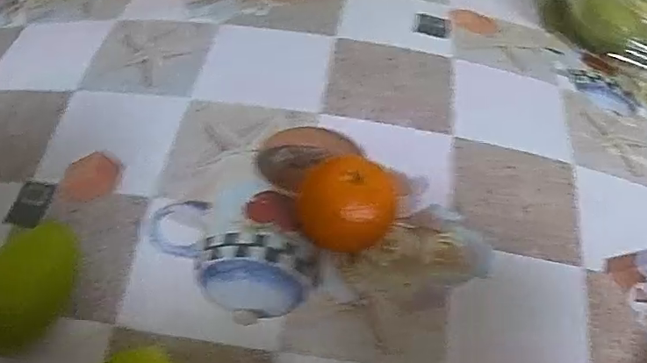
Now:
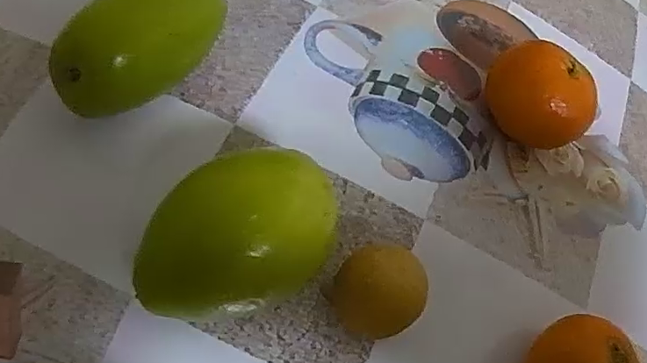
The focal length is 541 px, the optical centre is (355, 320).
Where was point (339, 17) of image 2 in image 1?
[172, 200]
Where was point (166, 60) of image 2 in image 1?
[45, 297]
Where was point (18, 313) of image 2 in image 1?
out of view
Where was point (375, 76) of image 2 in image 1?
[210, 243]
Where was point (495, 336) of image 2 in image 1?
out of view
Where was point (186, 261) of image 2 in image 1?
out of view
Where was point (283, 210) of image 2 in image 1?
out of view
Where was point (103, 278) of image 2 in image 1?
out of view
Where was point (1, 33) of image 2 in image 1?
out of view
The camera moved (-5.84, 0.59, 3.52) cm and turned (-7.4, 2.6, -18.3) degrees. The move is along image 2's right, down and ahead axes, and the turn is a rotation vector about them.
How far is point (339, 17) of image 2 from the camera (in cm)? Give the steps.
Same point in image 1: (172, 200)
Lens distortion: too large to triangulate
Estimated depth ≈ 17.2 cm
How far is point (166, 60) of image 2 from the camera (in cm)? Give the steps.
Same point in image 1: (45, 297)
Lens distortion: too large to triangulate
Estimated depth ≈ 12.9 cm
